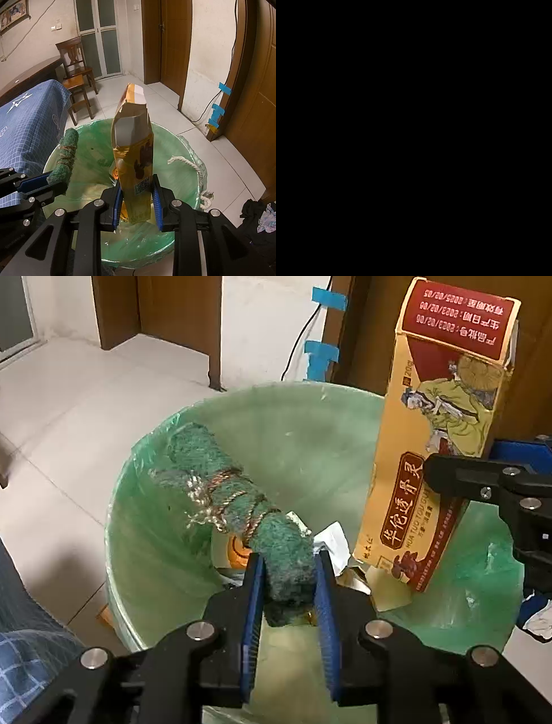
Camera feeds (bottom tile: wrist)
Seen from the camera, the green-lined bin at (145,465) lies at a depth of 173 mm.
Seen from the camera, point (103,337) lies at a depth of 1694 mm.
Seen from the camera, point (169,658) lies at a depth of 68 mm.
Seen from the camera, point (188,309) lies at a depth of 1595 mm.
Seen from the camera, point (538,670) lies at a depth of 693 mm.
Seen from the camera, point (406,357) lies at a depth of 149 mm.
